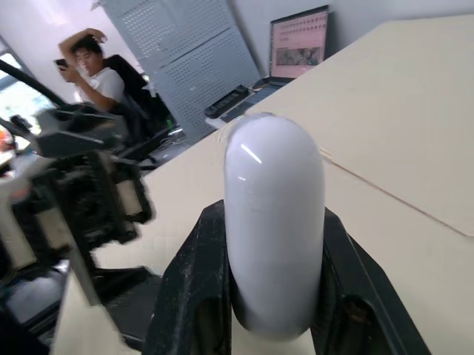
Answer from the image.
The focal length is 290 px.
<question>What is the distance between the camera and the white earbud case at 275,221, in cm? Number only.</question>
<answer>5.8</answer>
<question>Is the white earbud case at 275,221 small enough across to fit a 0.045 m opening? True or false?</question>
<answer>true</answer>
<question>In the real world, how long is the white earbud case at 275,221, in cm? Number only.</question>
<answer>5.1</answer>
